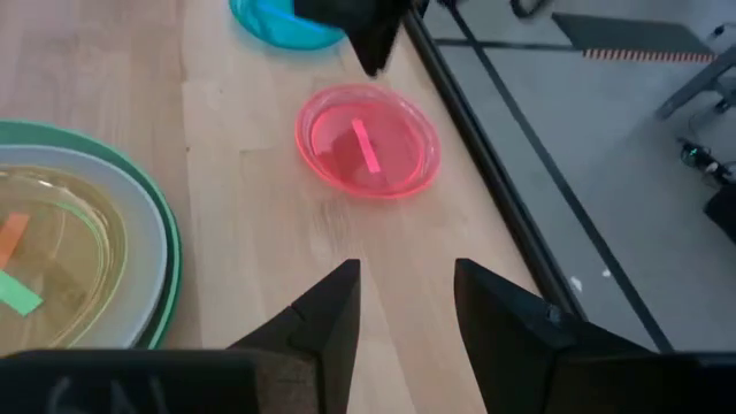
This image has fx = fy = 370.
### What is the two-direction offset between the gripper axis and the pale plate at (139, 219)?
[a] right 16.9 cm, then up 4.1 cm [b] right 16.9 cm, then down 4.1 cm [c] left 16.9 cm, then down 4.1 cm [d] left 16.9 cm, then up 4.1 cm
[c]

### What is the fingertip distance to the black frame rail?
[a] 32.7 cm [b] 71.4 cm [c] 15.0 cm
[a]

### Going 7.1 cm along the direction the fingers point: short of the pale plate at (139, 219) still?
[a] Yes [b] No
[a]

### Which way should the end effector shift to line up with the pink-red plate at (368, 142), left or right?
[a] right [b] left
[b]

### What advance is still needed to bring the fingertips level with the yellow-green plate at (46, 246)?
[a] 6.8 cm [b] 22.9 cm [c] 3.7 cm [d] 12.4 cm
[d]

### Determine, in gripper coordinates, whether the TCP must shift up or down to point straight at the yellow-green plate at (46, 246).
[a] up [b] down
[b]

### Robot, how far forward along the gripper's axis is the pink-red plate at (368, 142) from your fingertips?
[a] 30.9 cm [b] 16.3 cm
[a]

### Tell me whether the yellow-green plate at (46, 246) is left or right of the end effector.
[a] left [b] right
[a]

